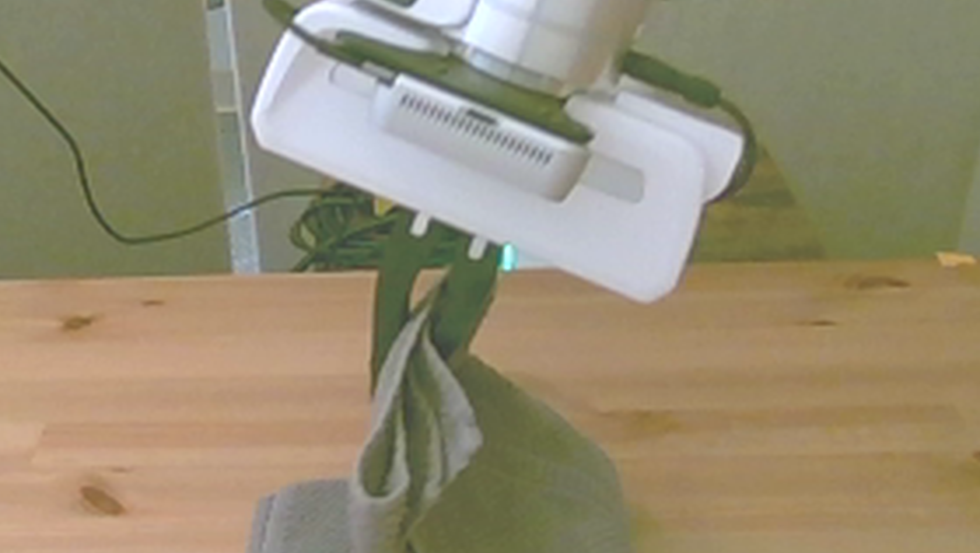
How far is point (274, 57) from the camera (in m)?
0.590
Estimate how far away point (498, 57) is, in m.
0.549
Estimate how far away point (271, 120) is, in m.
0.603
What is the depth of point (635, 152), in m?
0.576
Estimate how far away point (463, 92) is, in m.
0.583
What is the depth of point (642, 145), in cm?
57.4
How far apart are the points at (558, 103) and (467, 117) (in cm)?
3.9
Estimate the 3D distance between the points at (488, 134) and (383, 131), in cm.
4.5
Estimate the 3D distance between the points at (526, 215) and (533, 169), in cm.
2.0
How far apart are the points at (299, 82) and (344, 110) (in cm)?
2.3
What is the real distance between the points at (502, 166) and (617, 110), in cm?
5.4
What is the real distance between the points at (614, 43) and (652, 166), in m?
0.054
